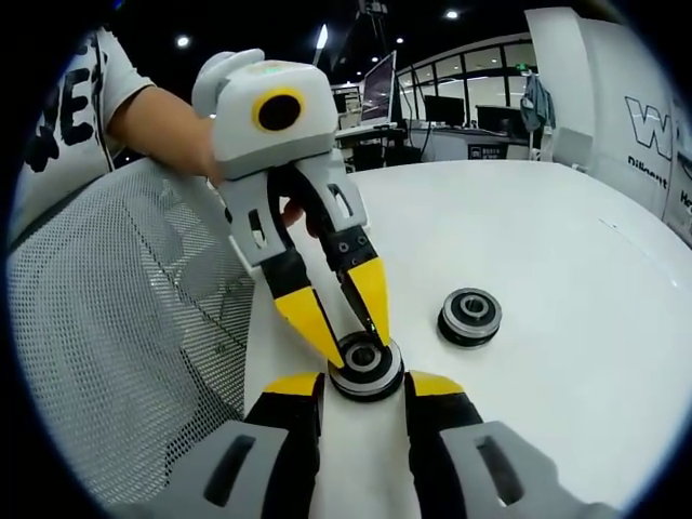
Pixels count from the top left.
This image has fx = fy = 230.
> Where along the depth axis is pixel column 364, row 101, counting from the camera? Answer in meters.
around 0.722m
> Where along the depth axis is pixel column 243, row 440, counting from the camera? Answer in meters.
around 0.050m
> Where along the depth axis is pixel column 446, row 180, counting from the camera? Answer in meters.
around 0.441m
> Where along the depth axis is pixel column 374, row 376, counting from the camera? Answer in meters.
around 0.111m
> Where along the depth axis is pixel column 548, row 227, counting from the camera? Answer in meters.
around 0.241m
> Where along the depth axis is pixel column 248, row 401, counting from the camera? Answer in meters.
around 0.119m
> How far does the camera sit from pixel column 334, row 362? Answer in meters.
around 0.112m
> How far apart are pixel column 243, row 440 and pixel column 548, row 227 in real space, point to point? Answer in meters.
around 0.384m
